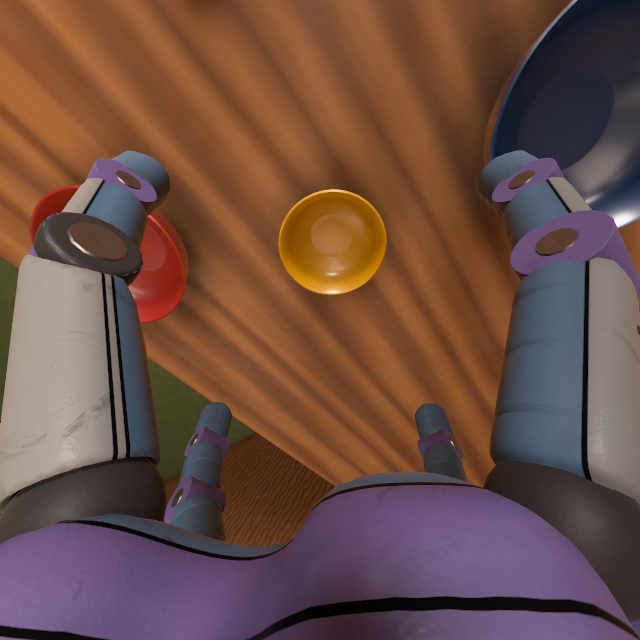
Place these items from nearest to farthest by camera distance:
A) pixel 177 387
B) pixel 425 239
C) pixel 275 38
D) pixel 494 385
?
1. pixel 275 38
2. pixel 425 239
3. pixel 494 385
4. pixel 177 387

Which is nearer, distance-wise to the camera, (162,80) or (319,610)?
(319,610)

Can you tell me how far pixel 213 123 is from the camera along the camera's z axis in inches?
8.95

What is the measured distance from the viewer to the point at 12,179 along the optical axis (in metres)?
0.251

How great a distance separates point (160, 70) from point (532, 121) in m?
0.278

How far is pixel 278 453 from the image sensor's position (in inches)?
58.10

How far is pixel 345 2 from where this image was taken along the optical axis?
0.624 ft

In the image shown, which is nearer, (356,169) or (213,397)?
(356,169)

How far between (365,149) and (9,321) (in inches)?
70.91

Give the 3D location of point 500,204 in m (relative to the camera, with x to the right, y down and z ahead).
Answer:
(0.064, -0.041, 0.102)

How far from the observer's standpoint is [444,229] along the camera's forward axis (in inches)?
10.67

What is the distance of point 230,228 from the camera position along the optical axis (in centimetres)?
27.3

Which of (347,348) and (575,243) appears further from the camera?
(347,348)

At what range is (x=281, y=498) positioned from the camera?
126.2 cm

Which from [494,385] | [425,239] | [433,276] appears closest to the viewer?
[425,239]

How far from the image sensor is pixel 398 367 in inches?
14.45

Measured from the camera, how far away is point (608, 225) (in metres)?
0.065

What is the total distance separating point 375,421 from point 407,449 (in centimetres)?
9.0

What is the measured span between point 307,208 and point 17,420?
23.2 centimetres

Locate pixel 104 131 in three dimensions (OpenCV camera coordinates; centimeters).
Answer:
(-17.2, -15.0, 23.1)

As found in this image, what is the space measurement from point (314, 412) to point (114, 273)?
14.79 inches

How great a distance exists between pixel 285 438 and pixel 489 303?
34.0 centimetres

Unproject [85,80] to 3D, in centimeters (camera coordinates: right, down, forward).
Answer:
(-17.3, -17.6, 21.4)
